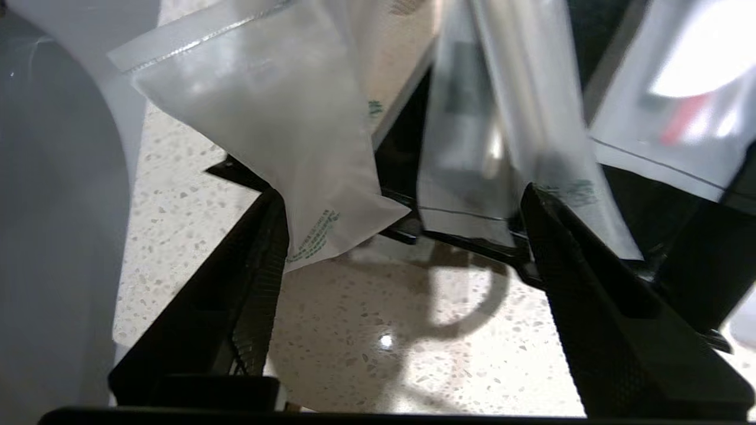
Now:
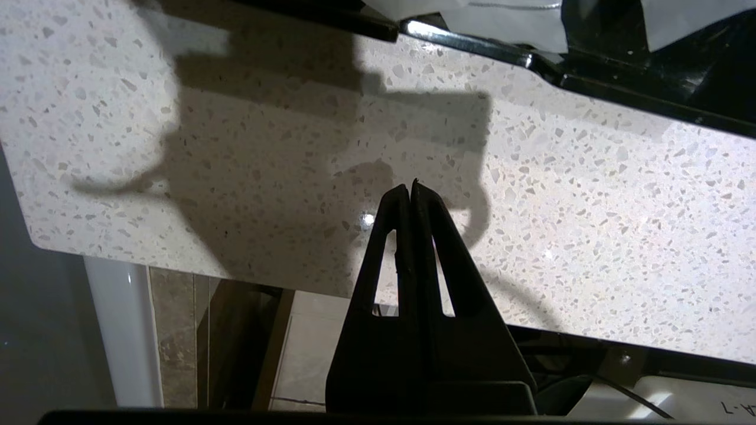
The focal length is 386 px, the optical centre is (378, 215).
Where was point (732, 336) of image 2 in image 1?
out of view
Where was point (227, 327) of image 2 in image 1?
out of view
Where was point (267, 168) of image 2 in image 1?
[310, 303]
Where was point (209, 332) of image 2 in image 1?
out of view
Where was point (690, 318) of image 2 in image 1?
out of view
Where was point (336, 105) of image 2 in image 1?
[371, 264]
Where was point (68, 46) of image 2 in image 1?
[193, 205]
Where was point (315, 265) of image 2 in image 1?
[334, 389]
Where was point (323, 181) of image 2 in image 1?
[352, 319]
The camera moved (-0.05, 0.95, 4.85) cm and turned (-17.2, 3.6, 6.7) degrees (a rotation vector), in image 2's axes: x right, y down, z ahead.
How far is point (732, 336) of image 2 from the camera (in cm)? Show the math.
In image 1: out of view, so can't triangulate
Depth ≈ 23.2 cm
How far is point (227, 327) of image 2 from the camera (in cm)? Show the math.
In image 1: out of view, so can't triangulate
Depth ≈ 88.5 cm
